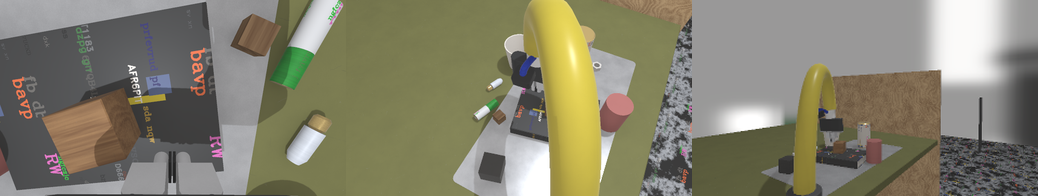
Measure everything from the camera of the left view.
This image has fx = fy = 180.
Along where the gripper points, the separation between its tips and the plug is three centimetres.
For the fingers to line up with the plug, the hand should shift twelve centimetres to the right.
